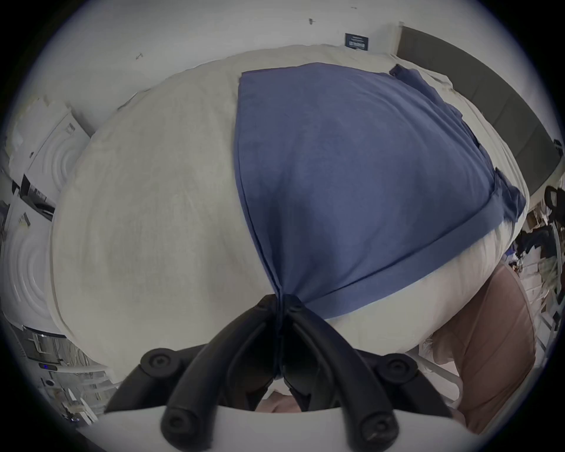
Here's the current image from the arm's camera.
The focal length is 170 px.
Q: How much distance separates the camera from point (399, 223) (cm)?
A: That's 14.6cm.
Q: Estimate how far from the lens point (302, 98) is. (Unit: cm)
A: Depth: 21.0cm.
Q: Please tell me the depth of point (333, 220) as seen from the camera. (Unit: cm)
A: Close to 14.6cm.
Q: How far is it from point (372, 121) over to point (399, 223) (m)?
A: Roughly 0.159m.
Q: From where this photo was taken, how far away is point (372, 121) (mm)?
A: That's 191mm.
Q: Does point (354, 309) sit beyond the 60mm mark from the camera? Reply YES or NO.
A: YES.
